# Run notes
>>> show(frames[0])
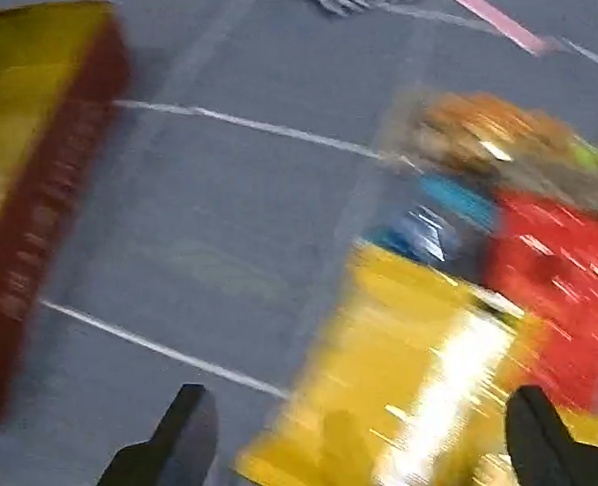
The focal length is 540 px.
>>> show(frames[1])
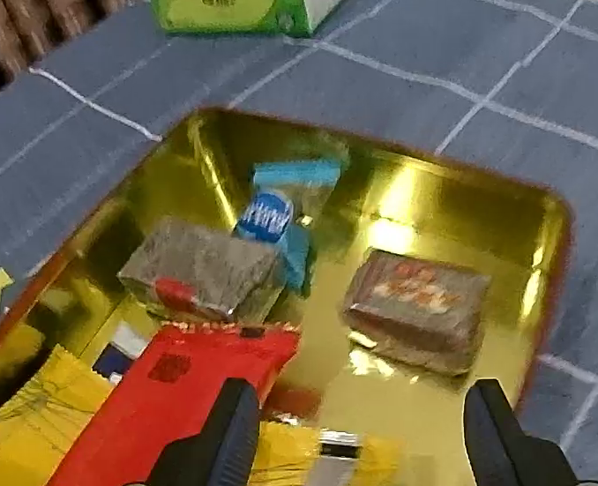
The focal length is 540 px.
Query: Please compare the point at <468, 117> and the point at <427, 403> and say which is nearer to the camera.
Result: The point at <427, 403> is nearer.
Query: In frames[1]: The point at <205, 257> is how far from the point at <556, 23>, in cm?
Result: Roughly 30.0 cm in a straight line.
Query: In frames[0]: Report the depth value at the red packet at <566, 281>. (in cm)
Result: The red packet at <566, 281> sits about 18.5 cm away.
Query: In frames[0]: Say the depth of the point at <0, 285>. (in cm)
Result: It's about 20.6 cm away.
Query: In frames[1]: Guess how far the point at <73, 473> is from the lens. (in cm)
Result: It's about 14.9 cm away.
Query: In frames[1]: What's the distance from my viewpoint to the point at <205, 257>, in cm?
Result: I'd estimate 21.7 cm.
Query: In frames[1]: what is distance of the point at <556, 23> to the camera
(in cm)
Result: Around 33.7 cm.
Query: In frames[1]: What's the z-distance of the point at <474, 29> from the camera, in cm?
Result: The camera is 34.4 cm from the point at <474, 29>.
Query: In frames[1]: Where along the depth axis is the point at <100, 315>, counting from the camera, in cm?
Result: Approximately 22.9 cm.
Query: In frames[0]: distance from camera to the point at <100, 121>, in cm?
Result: The depth is 28.0 cm.
